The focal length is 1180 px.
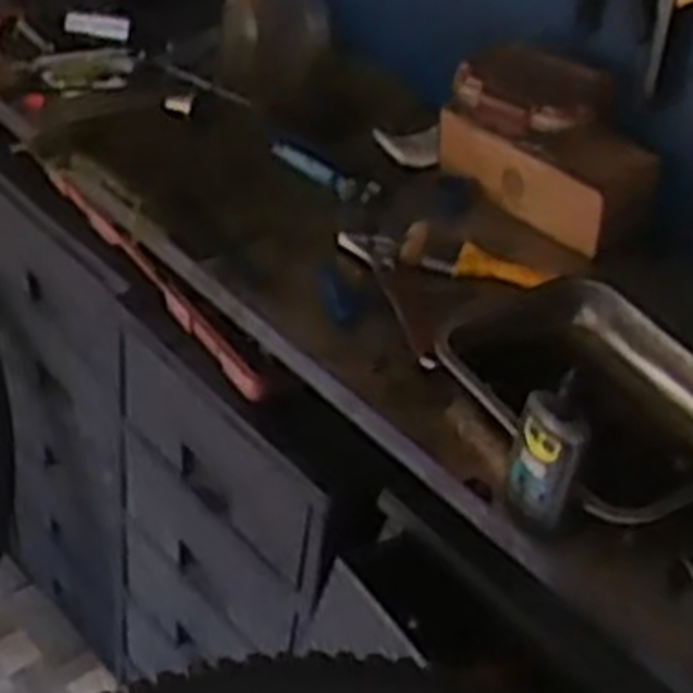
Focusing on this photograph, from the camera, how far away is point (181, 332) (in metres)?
1.180

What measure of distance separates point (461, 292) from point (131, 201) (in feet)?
1.071

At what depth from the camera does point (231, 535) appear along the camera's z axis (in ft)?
3.968

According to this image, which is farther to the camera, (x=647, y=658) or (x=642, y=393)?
(x=642, y=393)

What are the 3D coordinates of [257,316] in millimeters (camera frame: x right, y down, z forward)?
(-78, -26, 1025)

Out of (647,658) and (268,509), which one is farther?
(268,509)

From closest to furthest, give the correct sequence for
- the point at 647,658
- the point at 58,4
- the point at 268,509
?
1. the point at 647,658
2. the point at 268,509
3. the point at 58,4

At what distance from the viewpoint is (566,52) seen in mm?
1184

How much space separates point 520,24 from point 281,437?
0.481 meters

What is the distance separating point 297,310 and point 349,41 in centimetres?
47.5

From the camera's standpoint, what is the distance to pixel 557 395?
83.4 cm

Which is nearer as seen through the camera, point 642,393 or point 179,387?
point 642,393

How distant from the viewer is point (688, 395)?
0.989 metres

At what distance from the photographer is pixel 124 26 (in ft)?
4.583

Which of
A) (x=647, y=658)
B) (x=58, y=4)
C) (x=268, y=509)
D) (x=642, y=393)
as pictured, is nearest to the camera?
(x=647, y=658)

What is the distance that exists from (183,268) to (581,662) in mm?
487

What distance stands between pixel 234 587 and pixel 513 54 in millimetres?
602

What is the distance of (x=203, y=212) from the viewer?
3.766 feet

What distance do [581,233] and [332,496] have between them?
354 millimetres

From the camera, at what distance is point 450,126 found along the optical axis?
124.7 centimetres

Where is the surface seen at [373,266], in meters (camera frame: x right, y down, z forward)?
(0.024, -0.074, 1.111)

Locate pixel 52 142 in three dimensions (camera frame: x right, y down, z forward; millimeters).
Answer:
(-292, -202, 1168)

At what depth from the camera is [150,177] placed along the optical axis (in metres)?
1.165
